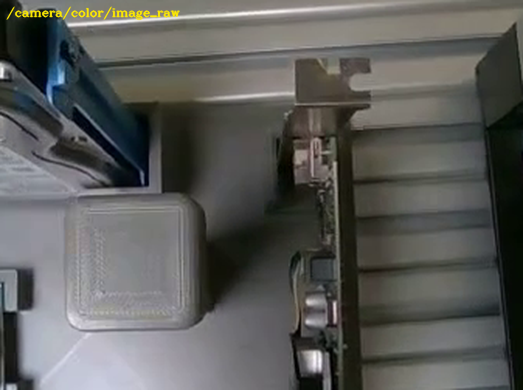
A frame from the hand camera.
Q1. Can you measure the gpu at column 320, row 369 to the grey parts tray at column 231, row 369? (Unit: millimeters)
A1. about 82 millimeters

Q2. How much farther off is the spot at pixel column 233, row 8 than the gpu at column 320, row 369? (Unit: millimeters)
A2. about 105 millimeters

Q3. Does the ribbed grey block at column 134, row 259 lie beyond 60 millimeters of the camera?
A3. yes

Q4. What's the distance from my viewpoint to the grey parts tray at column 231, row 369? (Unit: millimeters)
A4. about 258 millimeters

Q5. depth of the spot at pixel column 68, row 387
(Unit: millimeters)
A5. about 254 millimeters

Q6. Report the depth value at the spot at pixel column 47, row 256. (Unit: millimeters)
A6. about 263 millimeters

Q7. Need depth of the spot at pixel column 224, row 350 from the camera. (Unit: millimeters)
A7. about 259 millimeters

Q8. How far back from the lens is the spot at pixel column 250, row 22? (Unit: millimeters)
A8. about 290 millimeters

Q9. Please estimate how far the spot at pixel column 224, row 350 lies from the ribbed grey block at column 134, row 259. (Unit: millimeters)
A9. about 145 millimeters

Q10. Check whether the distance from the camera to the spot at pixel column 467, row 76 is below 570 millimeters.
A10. yes

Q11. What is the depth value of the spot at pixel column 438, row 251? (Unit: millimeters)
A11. about 272 millimeters

